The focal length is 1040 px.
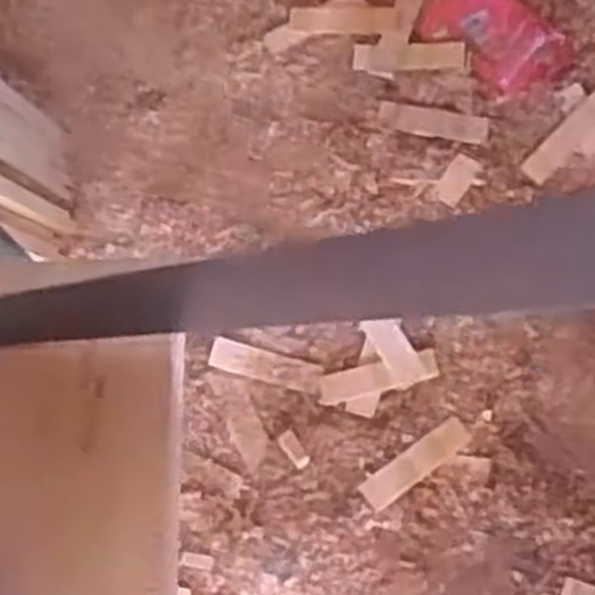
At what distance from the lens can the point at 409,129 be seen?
1364mm

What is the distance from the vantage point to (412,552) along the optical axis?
1206mm

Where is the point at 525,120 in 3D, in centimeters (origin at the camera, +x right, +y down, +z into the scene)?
(29.5, -22.8, 135.0)

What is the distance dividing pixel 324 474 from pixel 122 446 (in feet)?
2.760

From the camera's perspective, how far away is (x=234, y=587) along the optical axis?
1.202 metres

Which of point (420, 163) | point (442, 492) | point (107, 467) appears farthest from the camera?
point (420, 163)

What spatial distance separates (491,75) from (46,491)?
1.086 metres

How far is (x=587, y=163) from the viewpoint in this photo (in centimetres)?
131.7

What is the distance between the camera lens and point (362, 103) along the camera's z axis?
137.5 centimetres

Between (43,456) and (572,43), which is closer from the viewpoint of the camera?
(43,456)

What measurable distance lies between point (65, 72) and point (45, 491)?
111.6 cm

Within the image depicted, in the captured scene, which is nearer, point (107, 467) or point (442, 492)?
point (107, 467)

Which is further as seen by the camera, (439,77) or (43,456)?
(439,77)

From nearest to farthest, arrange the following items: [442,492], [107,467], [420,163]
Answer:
[107,467] → [442,492] → [420,163]

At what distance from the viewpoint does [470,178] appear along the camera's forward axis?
1.342 metres

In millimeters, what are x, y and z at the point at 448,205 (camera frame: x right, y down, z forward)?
(193, -117, 1332)

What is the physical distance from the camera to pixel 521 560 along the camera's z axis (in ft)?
3.920

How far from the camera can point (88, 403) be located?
1.373ft

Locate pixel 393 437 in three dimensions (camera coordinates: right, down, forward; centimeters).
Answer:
(11.7, 17.1, 125.0)

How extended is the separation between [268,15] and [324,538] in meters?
0.701

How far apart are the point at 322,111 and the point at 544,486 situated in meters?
0.558

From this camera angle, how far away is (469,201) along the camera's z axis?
1.343 meters

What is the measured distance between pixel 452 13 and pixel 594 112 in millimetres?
232
